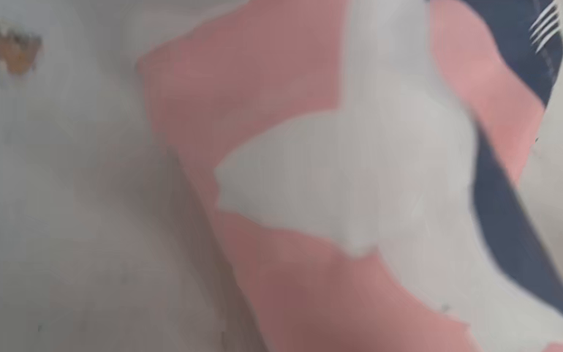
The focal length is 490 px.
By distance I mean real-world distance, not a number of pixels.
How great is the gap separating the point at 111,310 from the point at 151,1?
73 millimetres

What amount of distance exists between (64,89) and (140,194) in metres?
0.026

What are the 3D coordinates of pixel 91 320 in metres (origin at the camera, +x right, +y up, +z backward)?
(-0.043, -0.032, -0.116)

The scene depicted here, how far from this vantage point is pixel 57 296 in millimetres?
114

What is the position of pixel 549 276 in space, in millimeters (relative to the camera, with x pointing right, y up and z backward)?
(57, -20, -97)

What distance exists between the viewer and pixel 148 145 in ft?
0.433

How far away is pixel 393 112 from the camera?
81mm

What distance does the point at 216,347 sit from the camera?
5.16 inches

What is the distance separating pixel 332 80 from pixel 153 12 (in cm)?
7.2

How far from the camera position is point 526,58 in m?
0.144

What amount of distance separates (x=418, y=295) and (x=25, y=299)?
0.083m

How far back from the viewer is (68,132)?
123 millimetres

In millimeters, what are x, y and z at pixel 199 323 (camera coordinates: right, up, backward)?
(-21, -37, -130)

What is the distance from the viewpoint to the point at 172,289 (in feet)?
0.419

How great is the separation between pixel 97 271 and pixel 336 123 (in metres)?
0.069

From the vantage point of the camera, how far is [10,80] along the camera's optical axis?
119 millimetres

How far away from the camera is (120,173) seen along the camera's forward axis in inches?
5.00
